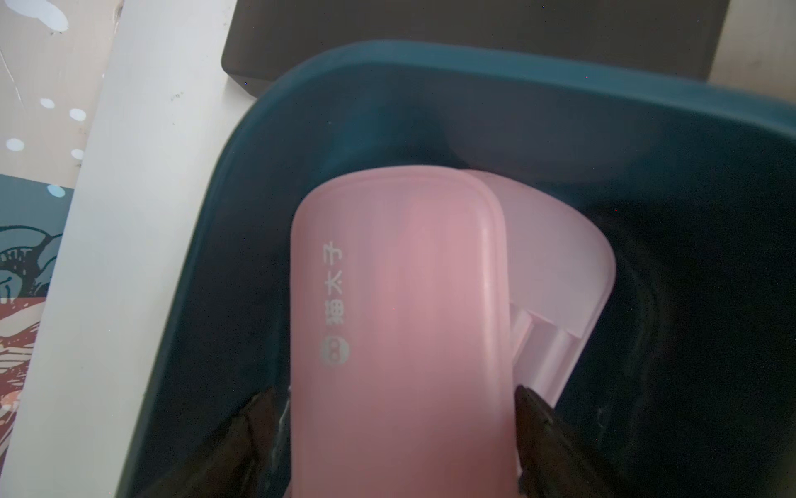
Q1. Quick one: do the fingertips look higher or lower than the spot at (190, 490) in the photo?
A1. higher

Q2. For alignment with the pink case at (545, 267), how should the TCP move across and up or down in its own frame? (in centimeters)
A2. right 5.1 cm, then up 3.9 cm

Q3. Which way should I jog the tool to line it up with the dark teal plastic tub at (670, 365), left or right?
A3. right

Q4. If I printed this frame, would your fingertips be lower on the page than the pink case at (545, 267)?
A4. yes

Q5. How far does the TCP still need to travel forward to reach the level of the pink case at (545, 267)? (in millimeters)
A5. 18 mm

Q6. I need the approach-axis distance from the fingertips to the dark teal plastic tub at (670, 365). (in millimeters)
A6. 6 mm

